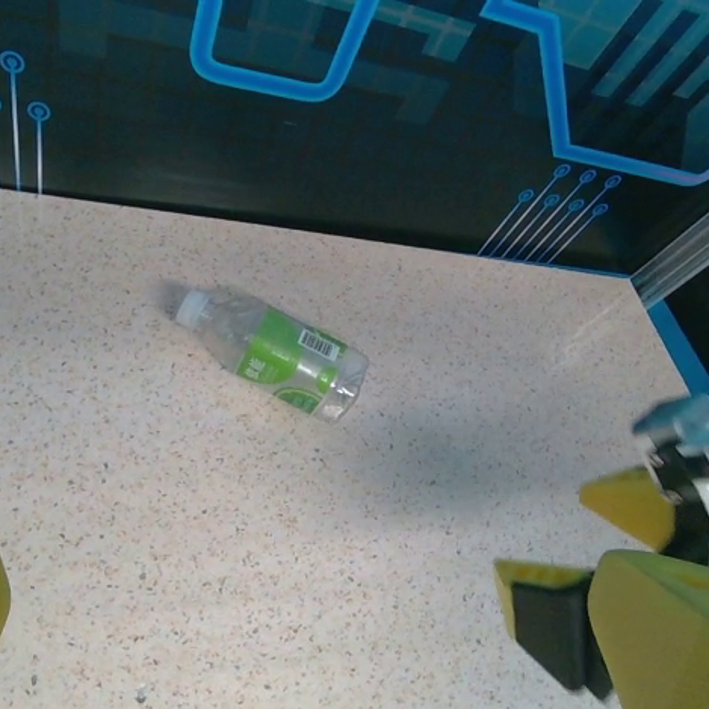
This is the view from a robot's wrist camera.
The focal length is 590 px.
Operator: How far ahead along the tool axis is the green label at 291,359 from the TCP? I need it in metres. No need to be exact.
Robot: The green label at 291,359: 0.35 metres.
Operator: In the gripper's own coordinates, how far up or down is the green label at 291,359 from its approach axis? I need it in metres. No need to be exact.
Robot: Shift 0.14 metres down.
